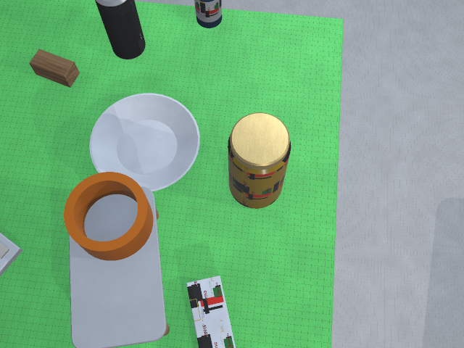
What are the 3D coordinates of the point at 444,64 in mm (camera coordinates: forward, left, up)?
(1798, -722, 371)

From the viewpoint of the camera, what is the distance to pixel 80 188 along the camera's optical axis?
2.088 ft

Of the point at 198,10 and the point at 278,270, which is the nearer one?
the point at 278,270

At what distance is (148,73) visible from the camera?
0.833 meters

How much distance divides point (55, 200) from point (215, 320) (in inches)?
11.45

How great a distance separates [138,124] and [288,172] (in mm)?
237

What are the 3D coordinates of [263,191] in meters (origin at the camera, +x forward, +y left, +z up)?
(0.679, -0.041, -0.023)

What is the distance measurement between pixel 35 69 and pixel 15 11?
141 mm

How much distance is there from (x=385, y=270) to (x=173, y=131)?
977 mm

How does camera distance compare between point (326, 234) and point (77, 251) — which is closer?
point (77, 251)

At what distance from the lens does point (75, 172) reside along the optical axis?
2.525ft

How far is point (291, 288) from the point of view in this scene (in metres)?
0.704

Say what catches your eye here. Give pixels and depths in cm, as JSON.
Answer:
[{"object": "block", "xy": [54, 68], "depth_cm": 79.8}, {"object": "jar", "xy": [257, 159], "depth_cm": 60.9}]

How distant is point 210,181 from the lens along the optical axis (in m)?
0.763

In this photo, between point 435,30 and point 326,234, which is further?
point 435,30

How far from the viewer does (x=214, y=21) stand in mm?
852

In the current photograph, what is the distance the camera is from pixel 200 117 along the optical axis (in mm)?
802

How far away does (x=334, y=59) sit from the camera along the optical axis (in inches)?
33.09
